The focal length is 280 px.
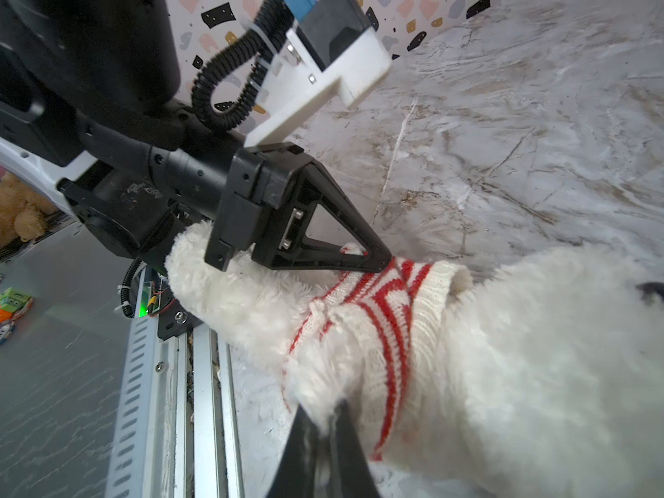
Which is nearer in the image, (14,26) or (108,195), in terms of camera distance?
(14,26)

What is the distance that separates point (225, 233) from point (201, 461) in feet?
0.667

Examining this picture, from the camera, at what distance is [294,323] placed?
0.161 m

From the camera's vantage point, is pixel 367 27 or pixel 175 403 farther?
pixel 175 403

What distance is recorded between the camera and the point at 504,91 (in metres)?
0.392

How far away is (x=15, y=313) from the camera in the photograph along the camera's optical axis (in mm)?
429

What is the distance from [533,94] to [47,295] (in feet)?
2.537

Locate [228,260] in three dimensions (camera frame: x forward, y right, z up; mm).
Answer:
(156, -59, -6)

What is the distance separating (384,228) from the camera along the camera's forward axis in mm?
317

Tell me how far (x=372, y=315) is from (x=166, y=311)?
308mm

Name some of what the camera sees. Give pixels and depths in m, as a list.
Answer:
- teddy bear [555,366]: 0.098 m

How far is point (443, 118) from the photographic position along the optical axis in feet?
1.310

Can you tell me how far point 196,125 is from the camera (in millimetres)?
162

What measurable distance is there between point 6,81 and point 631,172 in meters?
0.463

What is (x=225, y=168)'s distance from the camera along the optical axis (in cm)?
15.8

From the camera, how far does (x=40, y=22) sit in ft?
0.318

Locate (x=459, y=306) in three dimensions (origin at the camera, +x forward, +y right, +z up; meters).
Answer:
(0.132, 0.058, -0.025)

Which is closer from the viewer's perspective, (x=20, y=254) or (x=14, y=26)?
(x=14, y=26)
